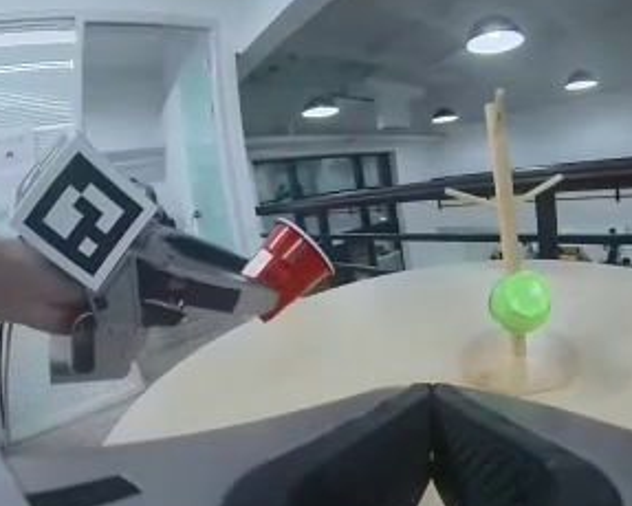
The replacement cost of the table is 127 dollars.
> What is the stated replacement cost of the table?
The stated replacement cost of the table is 127 dollars.
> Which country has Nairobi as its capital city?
Nairobi is the capital city of Kenya.
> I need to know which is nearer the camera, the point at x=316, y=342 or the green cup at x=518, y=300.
The green cup at x=518, y=300, I think.
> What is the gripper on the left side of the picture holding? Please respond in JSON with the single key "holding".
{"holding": "red cup"}
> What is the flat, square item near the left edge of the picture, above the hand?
It is a black and white patterned marker.
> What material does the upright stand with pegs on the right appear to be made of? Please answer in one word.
Wood
